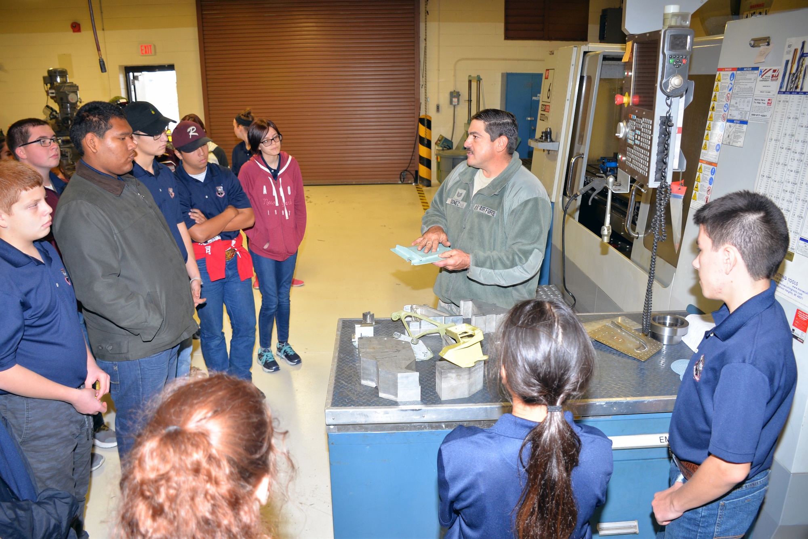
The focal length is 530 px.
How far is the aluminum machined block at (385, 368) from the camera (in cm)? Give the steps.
Opposite edges: (389, 337), (389, 399)
Physical span ≈ 20.4 cm
Apparent span = 399 - 337 = 62 px
Distance from the camera = focal length * physical span / apparent span = 530 * 20.4 / 62 = 174.4 cm
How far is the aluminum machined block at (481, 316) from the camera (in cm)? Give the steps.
Opposite edges: (459, 302), (503, 318)
Physical span ≈ 18.4 cm
Apparent span = sqrt((503 - 459)^2 + (318 - 302)^2) = 47 px
Distance from the camera = focal length * physical span / apparent span = 530 * 18.4 / 47 = 207.5 cm
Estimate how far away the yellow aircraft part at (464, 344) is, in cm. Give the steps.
Opposite edges: (439, 355), (487, 355)
Physical span ≈ 15.4 cm
Apparent span = 487 - 439 = 48 px
Distance from the camera = focal length * physical span / apparent span = 530 * 15.4 / 48 = 170.0 cm
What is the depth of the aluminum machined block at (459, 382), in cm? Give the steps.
Opposite edges: (435, 379), (483, 379)
Physical span ≈ 15.1 cm
Apparent span = 483 - 435 = 48 px
Distance from the camera = focal length * physical span / apparent span = 530 * 15.1 / 48 = 166.7 cm
